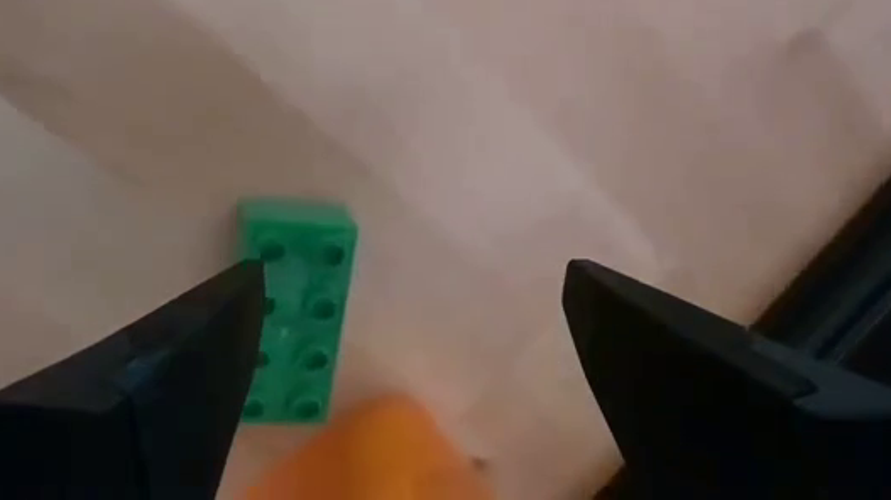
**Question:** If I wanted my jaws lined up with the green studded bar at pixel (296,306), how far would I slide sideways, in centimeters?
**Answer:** 3.0 cm to the left

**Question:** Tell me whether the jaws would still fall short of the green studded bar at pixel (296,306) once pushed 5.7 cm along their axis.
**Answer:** no

